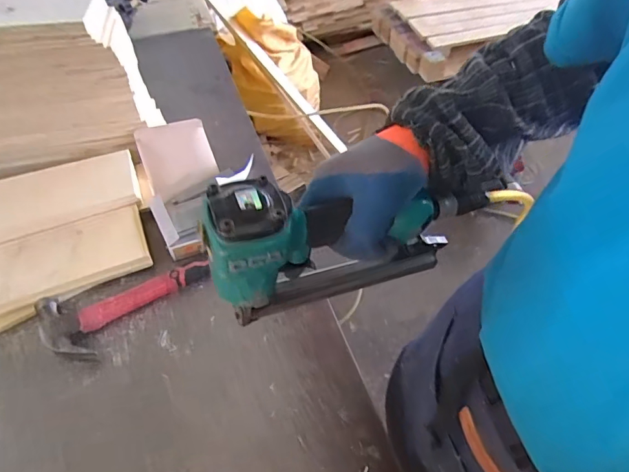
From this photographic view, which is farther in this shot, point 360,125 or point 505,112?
point 360,125

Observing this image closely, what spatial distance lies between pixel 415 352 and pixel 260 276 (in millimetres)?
351

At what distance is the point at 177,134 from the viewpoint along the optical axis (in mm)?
834

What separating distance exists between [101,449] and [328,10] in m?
2.431

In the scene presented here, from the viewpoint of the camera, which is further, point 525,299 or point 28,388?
point 28,388

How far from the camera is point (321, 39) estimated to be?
2.457m

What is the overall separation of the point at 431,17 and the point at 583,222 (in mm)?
2416

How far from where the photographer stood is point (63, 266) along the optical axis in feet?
2.258

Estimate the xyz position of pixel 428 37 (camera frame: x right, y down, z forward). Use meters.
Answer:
(0.568, -0.977, 2.243)

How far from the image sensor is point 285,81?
67.29 inches

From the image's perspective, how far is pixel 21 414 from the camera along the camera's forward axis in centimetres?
57.4

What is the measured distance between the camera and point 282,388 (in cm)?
58.8

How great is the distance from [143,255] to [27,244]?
0.176 meters

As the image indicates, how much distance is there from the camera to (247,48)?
5.327 feet

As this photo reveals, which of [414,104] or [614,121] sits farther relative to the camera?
[414,104]

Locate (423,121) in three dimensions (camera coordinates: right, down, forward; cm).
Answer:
(8.8, -9.1, 36.1)

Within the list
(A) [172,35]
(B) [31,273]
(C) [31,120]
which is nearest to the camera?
(B) [31,273]

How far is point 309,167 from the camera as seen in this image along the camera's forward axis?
1.963m

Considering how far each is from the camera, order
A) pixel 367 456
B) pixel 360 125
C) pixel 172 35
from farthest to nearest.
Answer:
pixel 360 125, pixel 172 35, pixel 367 456

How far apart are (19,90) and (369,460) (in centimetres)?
75.0

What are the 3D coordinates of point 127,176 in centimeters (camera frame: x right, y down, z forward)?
(-30.3, -9.7, 76.8)

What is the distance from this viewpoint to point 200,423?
1.832ft

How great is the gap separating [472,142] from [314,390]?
36.8cm
